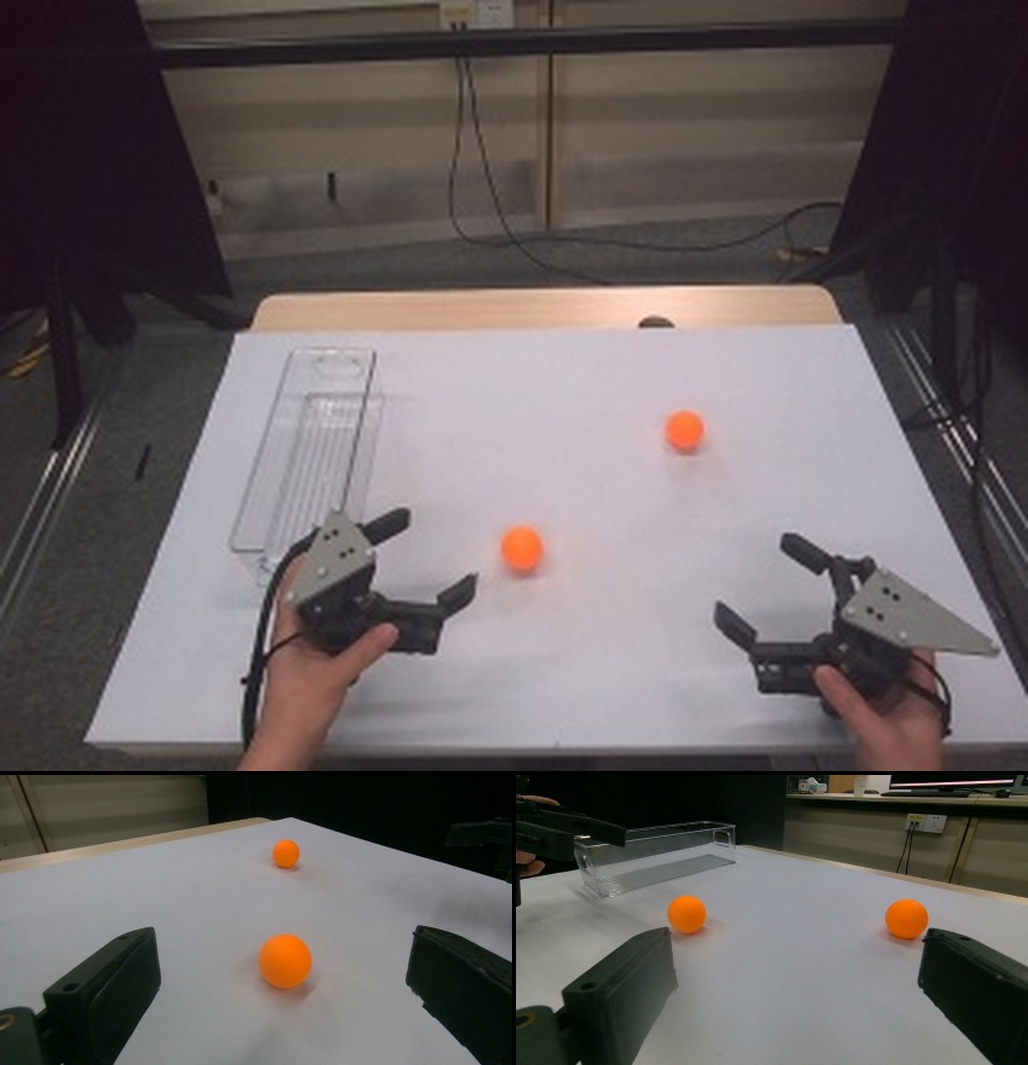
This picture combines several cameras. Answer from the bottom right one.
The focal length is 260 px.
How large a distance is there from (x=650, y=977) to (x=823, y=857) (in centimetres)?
179.3

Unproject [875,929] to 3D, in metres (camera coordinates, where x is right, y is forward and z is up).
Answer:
(0.114, 0.288, -0.010)

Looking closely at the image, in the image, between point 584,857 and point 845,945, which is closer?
point 845,945

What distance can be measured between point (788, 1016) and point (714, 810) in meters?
0.901

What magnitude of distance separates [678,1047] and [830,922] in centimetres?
20.5

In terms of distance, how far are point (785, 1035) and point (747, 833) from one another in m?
1.013

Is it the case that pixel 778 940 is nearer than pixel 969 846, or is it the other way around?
pixel 778 940

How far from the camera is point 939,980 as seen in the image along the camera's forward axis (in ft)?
0.245

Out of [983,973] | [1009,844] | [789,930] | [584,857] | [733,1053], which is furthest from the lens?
[1009,844]

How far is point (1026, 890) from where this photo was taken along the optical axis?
1.157 meters

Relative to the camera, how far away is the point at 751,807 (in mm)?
1056

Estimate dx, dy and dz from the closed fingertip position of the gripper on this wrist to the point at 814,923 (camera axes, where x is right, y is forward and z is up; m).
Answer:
(0.041, 0.192, 0.003)

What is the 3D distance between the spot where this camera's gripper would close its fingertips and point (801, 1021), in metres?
0.093

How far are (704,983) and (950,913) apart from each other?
30.0 cm

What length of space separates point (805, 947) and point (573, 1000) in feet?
0.722

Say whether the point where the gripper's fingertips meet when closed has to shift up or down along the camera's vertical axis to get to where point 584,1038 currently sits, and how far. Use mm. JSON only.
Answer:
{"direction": "down", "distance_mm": 18}

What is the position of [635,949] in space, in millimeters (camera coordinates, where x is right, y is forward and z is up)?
(-37, 71, -8)

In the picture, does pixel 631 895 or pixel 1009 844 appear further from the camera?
pixel 1009 844

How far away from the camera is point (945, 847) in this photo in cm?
129.8

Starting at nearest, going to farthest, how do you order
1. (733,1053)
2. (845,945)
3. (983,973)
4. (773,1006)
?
1. (983,973)
2. (733,1053)
3. (773,1006)
4. (845,945)

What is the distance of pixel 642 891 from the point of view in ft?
1.303

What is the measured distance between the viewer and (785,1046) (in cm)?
16.3

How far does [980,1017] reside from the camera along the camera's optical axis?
62 millimetres

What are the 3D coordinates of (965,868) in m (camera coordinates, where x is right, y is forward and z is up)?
(0.951, 1.275, 0.250)

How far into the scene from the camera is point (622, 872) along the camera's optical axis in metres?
0.374

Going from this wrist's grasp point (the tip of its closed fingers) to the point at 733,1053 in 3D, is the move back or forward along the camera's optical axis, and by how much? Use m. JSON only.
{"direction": "forward", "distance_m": 0.047}

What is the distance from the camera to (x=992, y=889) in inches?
48.52
